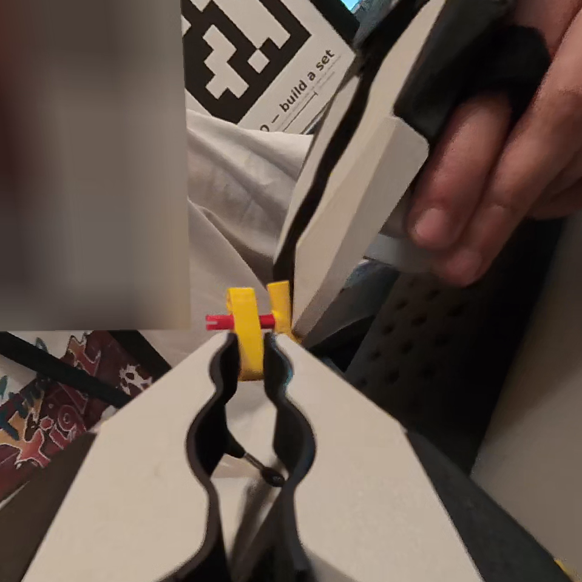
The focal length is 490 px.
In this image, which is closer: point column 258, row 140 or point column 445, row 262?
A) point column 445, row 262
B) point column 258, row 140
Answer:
A
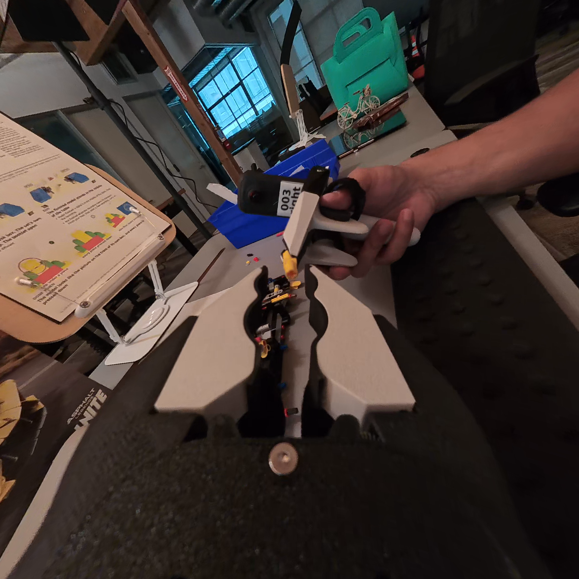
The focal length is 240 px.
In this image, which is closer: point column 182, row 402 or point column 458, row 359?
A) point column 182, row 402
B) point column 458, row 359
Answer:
A
